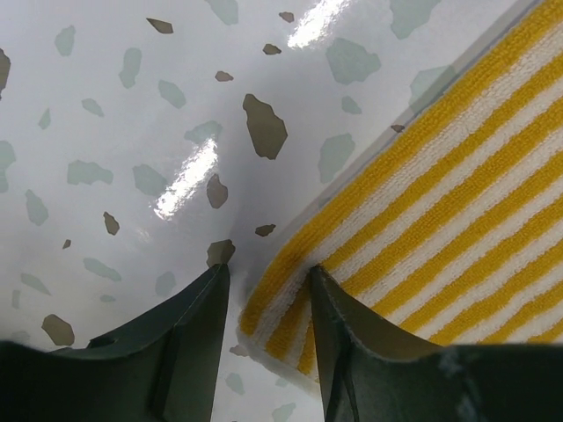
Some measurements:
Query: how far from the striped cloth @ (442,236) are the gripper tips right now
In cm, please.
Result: About 7.6 centimetres.
